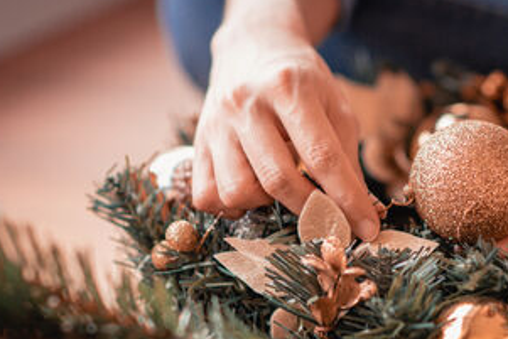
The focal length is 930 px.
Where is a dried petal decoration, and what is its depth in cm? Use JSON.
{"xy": [323, 263], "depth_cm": 54.1}
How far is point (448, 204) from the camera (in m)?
0.603
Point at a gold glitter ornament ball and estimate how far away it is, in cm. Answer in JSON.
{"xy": [471, 181], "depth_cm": 59.3}
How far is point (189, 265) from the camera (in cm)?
59.6
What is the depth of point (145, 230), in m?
0.642
